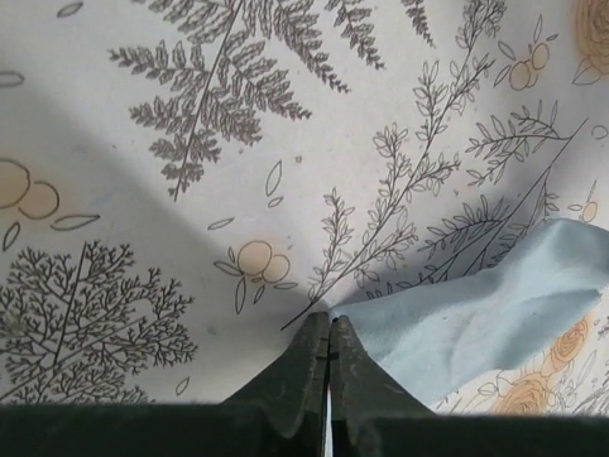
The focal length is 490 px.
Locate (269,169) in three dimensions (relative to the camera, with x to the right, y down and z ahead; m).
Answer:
(-0.009, -0.015, 0.130)

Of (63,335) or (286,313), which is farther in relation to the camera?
(286,313)

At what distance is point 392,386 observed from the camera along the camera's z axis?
0.281ft

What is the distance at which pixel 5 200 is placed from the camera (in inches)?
4.12

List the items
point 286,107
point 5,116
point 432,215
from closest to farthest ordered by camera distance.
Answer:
point 5,116
point 286,107
point 432,215

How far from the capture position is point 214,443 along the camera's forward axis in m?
0.03

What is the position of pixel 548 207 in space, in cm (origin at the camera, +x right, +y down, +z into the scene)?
(9.6, -0.8, 18.7)

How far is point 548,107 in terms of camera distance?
17.1cm

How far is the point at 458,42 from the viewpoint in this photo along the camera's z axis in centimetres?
14.5

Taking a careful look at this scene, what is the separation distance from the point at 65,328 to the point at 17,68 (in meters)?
0.06

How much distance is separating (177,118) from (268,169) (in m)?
0.03

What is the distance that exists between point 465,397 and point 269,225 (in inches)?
4.84

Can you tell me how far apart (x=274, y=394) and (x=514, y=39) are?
13.4 centimetres

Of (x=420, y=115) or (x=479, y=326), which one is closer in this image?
(x=420, y=115)

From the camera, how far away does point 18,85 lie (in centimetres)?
10.0

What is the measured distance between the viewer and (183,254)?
0.12 m

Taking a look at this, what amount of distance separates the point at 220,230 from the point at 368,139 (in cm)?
4.9

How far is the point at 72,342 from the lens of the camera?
0.12 metres

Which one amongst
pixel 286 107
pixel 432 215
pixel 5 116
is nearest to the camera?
pixel 5 116

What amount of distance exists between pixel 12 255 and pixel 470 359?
0.15 meters

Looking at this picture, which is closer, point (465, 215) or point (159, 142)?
point (159, 142)

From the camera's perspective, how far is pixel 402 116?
0.471ft

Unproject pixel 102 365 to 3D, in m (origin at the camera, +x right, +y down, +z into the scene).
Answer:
(-0.050, 0.034, 0.124)
